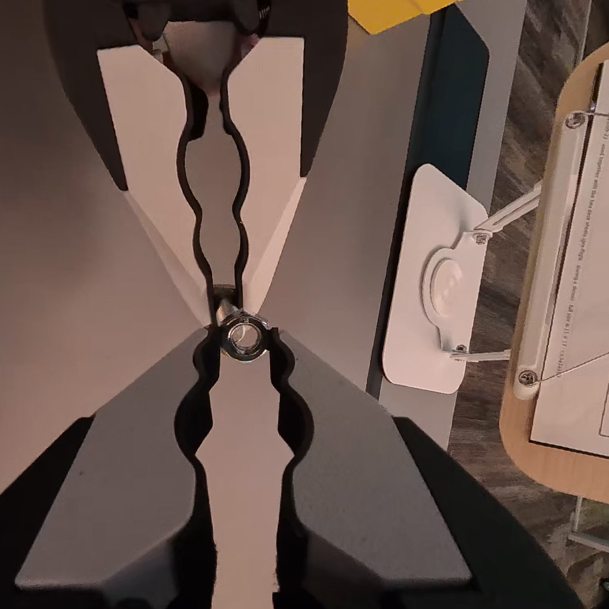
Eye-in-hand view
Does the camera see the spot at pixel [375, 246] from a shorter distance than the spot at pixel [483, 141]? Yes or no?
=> Yes.
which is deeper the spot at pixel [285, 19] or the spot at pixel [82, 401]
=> spot at pixel [82, 401]
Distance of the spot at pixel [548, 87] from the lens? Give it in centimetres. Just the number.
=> 263
